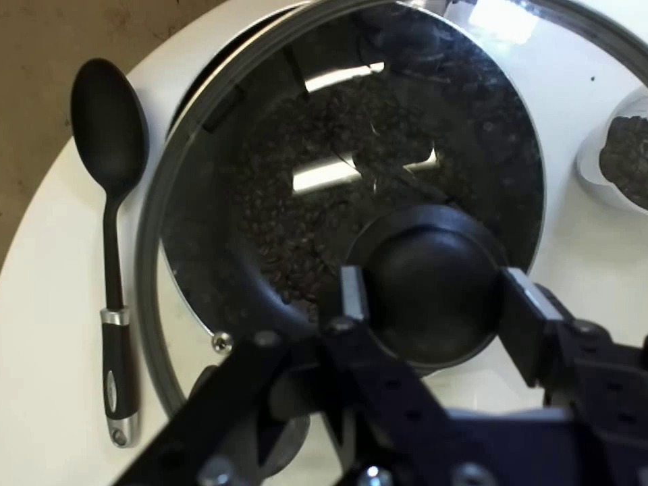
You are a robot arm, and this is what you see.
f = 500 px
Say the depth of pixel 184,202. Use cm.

23.1cm

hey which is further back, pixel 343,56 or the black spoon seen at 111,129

the black spoon seen at 111,129

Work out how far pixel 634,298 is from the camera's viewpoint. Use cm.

36.7cm

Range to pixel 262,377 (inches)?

4.1in

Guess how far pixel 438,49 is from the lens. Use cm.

21.1cm

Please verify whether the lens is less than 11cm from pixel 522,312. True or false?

false

